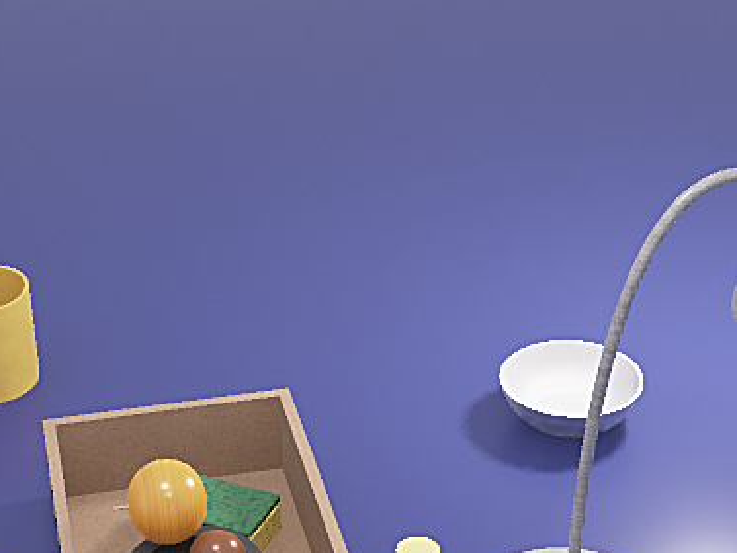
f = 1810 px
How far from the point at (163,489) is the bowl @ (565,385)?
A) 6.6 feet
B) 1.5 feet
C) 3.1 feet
B
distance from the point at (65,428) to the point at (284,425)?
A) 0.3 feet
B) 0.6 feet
B
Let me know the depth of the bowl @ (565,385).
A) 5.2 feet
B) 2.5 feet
A
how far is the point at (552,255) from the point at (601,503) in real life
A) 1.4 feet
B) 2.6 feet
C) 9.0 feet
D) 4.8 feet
A
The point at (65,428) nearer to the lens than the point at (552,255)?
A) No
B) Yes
B
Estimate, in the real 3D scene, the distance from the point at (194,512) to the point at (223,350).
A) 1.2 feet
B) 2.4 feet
A
